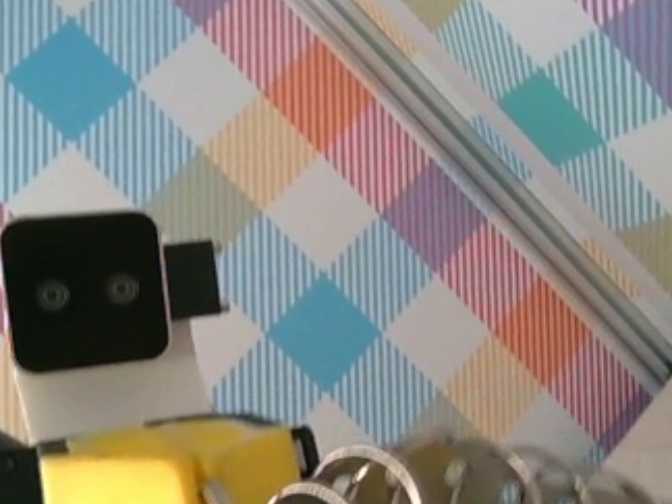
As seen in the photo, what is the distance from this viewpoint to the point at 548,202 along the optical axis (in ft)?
2.853

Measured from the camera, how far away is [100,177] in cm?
79.2

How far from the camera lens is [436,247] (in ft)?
2.865

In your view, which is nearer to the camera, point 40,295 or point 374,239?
point 40,295

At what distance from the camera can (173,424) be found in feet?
0.608

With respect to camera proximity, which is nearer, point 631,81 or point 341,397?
point 631,81

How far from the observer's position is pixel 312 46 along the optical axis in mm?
870

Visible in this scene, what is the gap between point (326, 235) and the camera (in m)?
0.843

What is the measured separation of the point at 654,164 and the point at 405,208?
10.12 inches

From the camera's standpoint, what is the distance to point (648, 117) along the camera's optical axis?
67.8 cm

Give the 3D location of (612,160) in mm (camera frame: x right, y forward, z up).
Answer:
(248, 747, 80)

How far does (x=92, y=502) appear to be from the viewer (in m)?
0.139

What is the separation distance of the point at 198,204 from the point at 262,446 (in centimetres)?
67.6

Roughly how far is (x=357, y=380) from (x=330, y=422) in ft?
0.167

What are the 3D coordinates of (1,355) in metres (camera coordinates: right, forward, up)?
(-0.310, 0.739, -0.096)

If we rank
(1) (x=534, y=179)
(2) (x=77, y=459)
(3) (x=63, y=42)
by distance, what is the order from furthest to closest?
(1) (x=534, y=179), (3) (x=63, y=42), (2) (x=77, y=459)

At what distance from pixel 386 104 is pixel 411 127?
0.036m

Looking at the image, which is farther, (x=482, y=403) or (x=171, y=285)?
(x=482, y=403)

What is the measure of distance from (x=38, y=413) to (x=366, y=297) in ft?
2.121

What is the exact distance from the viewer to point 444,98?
2.845ft

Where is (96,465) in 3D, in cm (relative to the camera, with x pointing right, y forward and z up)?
(-4.3, 14.1, -3.8)

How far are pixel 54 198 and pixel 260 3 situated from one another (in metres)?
0.290

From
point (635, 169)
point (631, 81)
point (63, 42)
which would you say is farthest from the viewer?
point (63, 42)
